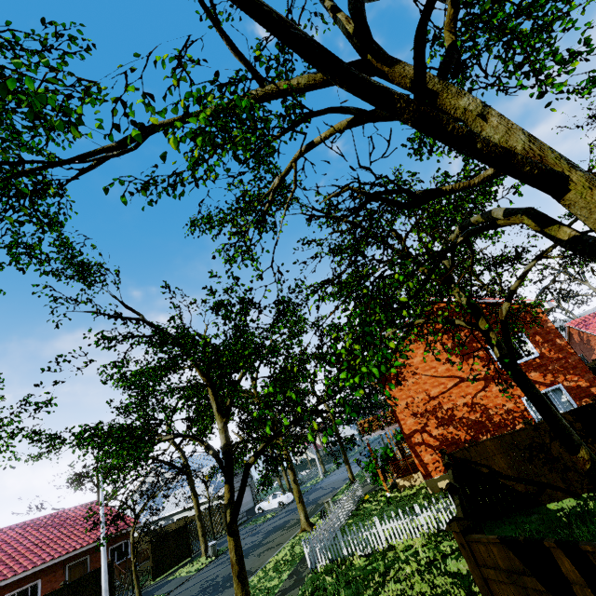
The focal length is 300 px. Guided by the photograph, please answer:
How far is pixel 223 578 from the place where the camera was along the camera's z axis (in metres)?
16.8

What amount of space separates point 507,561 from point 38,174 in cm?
1210

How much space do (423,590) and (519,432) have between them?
648 cm

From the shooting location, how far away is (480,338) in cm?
1744

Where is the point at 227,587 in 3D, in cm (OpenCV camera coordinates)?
(-360, 1481, 1527)

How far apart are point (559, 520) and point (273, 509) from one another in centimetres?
3155

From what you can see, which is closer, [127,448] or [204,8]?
[204,8]

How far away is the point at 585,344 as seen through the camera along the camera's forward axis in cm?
3866

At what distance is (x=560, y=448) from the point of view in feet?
35.3

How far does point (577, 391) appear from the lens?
49.6 feet

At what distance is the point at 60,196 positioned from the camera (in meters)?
8.34

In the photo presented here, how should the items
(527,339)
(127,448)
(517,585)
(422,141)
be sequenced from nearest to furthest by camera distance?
(517,585)
(422,141)
(127,448)
(527,339)

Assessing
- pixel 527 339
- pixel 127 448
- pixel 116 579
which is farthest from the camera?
pixel 116 579

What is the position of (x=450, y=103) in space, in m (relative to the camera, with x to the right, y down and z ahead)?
(2.45, -3.13, 4.80)

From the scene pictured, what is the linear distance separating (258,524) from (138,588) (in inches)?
511

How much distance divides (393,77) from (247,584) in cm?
1525

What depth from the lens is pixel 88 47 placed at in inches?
253

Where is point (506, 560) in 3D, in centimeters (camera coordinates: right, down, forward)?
(300, 377, 429)

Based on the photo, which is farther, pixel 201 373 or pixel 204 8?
pixel 201 373

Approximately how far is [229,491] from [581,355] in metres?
50.7

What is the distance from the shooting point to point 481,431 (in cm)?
1609

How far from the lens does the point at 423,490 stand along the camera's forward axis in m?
17.1

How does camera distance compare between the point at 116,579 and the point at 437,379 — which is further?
the point at 116,579
